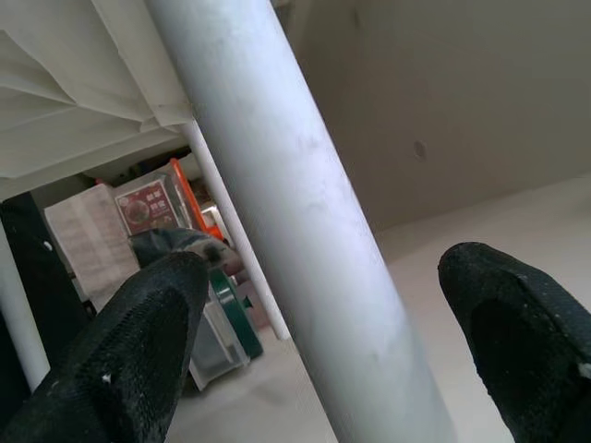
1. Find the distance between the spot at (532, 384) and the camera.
66 millimeters
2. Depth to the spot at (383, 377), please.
80 millimeters
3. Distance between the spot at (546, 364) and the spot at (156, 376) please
68 millimeters
